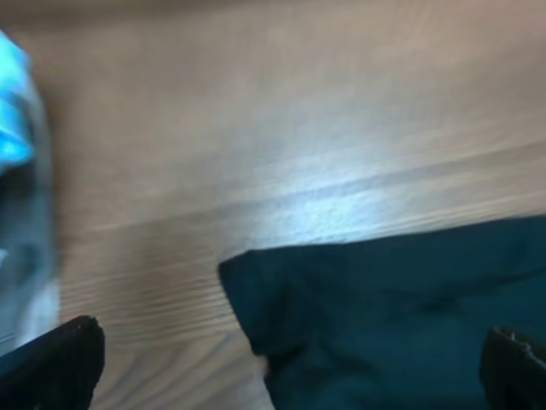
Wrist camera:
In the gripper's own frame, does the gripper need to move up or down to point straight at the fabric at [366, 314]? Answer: The gripper should go down.
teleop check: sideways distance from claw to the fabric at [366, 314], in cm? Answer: Approximately 5.4 centimeters to the right.
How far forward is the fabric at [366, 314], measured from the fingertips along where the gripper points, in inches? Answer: Something like 6.3 inches.
